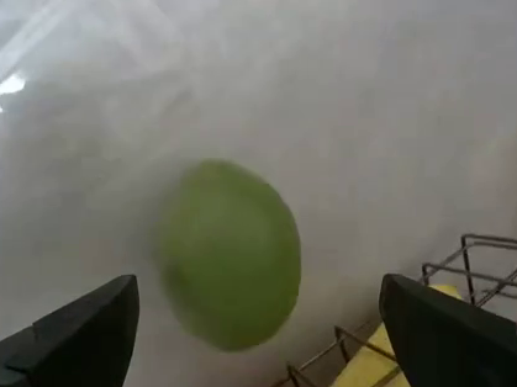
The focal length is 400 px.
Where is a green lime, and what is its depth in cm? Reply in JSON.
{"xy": [230, 253], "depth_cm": 12.7}
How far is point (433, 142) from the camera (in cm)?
17.6
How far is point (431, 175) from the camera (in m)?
0.179
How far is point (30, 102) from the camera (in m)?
0.112
